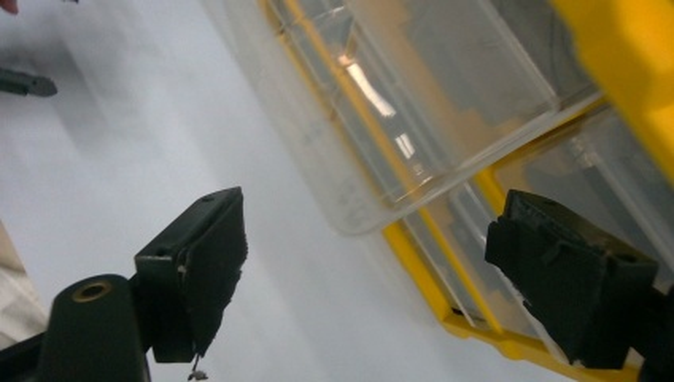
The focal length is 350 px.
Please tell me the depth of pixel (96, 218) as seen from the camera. The camera is 35.7 cm from pixel (96, 218).
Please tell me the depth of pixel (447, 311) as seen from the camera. The camera is 35.5 cm from pixel (447, 311).
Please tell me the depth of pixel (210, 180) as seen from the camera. The camera is 37.9 cm from pixel (210, 180).
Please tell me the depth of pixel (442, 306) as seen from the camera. The camera is 35.6 cm from pixel (442, 306).
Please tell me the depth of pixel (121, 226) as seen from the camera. The camera is 35.8 cm from pixel (121, 226).
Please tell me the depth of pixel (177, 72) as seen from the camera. The camera is 40.0 cm from pixel (177, 72).
